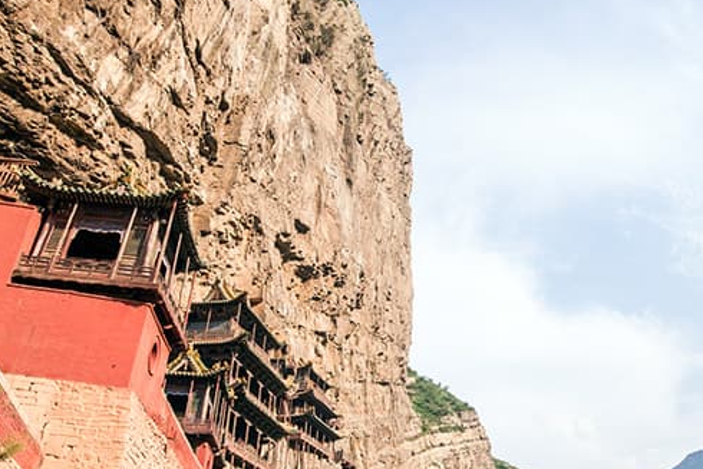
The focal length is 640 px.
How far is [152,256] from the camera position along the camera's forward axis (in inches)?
595

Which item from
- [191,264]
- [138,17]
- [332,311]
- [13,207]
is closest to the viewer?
[13,207]

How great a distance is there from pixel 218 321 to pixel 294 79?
1885 centimetres

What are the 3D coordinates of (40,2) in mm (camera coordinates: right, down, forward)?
(-8049, -6077, 17914)

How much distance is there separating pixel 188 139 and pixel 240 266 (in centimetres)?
663

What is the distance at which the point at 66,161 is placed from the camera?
19690 mm

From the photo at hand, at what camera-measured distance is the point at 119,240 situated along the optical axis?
52.9 feet

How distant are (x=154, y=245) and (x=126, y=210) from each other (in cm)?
138

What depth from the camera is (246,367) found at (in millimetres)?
25030

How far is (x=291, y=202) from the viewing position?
115 ft

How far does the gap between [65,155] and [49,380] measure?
8.98 meters

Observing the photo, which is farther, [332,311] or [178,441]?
[332,311]

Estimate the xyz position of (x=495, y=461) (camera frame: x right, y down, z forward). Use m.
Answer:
(17.75, 27.65, 76.04)

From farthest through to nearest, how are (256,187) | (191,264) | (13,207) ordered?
(256,187)
(191,264)
(13,207)

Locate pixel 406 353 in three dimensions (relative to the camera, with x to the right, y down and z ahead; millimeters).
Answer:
(5027, 10475, 55671)

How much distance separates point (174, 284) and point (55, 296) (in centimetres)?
369

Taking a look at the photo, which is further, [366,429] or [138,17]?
[366,429]

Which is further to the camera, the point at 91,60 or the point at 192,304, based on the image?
the point at 192,304

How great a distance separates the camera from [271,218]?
32.2 m

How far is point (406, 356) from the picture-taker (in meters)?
55.6

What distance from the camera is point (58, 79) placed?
18608 mm

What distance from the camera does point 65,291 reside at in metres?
14.0

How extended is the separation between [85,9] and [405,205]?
4441 centimetres
